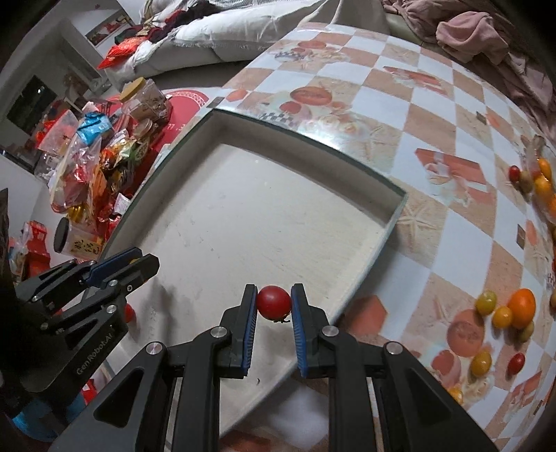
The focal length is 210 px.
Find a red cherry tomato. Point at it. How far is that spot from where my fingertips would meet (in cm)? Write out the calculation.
Where the fingertips would meet: at (274, 296), depth ≈ 12.9 cm
Red cherry tomato: at (273, 300), depth ≈ 11.0 cm
Forward = object depth - fingertip depth = 11.0 - 12.9 = -1.9 cm
Right of the fingertips ≈ -0.1 cm
Down from the fingertips ≈ -0.3 cm
Straight-line distance = √(forward² + right² + down²) = √((-1.9)² + (-0.1)² + (-0.3)²) = 1.9 cm
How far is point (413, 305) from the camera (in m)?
0.134
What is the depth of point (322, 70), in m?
0.227
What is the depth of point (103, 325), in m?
0.078
